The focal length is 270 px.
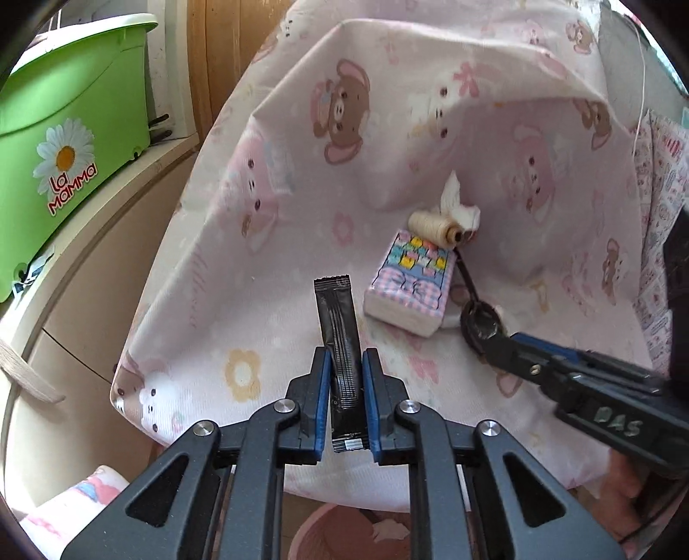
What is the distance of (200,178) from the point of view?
0.228 meters

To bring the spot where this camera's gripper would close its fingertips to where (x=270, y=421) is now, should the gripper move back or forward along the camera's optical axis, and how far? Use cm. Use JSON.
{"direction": "back", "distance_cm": 5.8}

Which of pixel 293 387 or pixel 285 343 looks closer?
pixel 293 387

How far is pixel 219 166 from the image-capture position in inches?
8.94

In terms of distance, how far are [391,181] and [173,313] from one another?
189 millimetres

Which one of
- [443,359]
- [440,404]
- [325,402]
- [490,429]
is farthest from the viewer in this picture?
[443,359]

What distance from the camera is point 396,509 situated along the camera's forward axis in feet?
0.353

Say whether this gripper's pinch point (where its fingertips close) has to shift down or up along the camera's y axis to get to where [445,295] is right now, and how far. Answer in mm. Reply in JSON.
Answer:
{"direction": "up", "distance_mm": 29}

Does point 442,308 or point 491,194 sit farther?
point 491,194

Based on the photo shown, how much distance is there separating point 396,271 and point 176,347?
6.15 inches

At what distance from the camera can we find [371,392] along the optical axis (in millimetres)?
90

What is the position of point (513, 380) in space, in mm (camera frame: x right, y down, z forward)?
(124, 67, 155)

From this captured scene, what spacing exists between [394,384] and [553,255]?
0.236 metres

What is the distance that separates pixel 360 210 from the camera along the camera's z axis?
0.221 m

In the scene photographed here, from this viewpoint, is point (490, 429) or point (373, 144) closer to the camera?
point (490, 429)

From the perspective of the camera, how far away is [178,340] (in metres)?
0.147

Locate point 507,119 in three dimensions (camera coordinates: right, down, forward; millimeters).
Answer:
(136, -139, 154)

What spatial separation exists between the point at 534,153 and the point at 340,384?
23.2 centimetres

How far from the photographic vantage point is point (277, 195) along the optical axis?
18.4 cm

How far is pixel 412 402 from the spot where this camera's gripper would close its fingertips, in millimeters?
55

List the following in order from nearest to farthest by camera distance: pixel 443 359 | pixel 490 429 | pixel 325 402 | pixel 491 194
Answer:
pixel 490 429
pixel 325 402
pixel 443 359
pixel 491 194

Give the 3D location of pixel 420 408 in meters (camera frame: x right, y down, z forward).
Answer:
(0.026, 0.040, 0.079)

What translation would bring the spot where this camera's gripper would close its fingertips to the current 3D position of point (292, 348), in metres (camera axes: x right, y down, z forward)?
(-0.032, 0.005, 0.035)

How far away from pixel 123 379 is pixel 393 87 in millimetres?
293

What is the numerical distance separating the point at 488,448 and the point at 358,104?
24.1 cm

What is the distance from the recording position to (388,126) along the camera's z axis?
0.181 meters

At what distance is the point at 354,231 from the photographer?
0.219m
